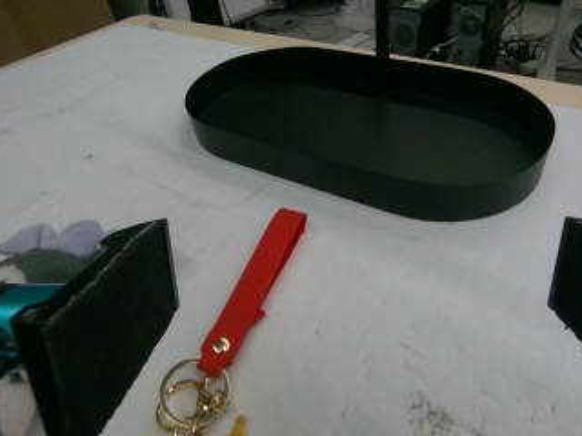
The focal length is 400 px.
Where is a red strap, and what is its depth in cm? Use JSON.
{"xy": [240, 313], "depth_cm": 19.9}
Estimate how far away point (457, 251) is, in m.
0.23
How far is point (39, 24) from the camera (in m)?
1.59
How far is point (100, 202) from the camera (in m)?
0.29
